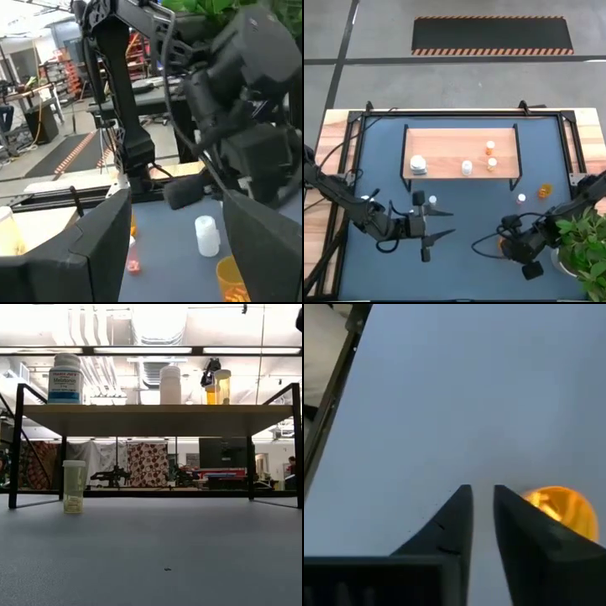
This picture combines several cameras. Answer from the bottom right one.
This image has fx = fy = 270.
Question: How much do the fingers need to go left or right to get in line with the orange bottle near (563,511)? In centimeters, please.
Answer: 6 centimetres right

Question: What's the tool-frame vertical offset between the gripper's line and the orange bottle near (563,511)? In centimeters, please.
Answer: 5 centimetres down

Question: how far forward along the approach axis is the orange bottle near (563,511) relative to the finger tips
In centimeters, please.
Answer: 7 centimetres

